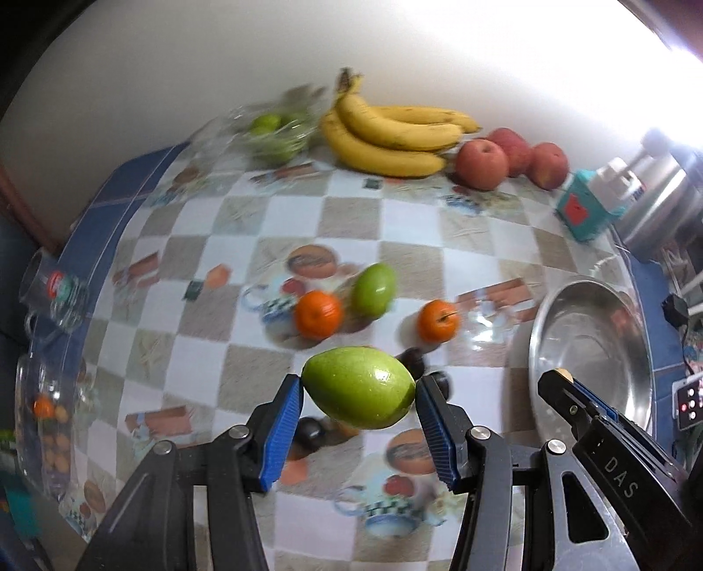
What's the distance to point column 132, row 388 from the camera position?
(A) 21 centimeters (B) 8 centimeters (C) 13 centimeters (D) 5 centimeters
Answer: (A) 21 centimeters
Find the depth of point column 339, row 445.
(A) 35 centimeters (B) 20 centimeters
Answer: (B) 20 centimeters
How far does point column 496, row 332 lie from the point of view of this shot?
(A) 24 centimeters (B) 36 centimeters
Answer: (A) 24 centimeters
